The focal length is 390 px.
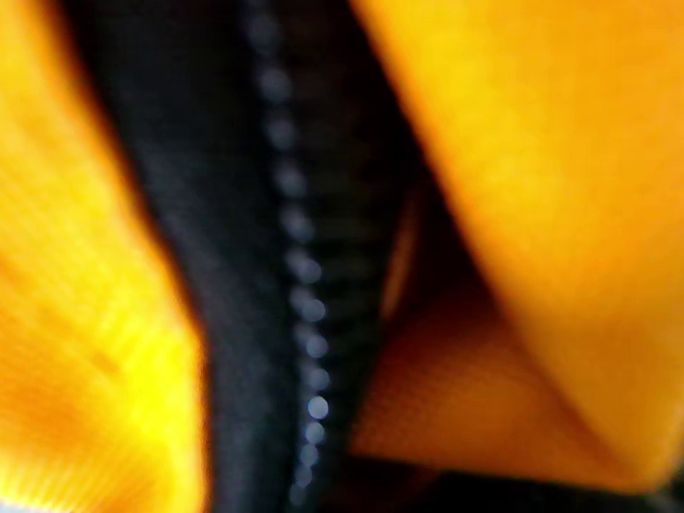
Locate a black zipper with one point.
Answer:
(298, 285)

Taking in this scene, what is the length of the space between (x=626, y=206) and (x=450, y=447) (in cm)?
3.9

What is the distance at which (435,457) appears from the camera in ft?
0.18

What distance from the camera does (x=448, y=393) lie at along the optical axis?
5.7 cm

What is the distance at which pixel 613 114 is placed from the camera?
45 mm

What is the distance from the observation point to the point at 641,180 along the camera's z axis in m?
0.05

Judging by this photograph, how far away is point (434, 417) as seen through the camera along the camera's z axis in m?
0.06

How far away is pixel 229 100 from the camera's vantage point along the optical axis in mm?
45

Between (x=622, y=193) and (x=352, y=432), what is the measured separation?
4.7 cm

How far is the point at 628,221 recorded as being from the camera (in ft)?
0.16

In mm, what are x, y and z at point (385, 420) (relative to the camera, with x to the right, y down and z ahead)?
(6, 24, 57)

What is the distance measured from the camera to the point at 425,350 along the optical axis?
0.06 metres

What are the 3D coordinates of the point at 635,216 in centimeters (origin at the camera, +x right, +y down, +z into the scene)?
(3.5, -0.5, 4.8)
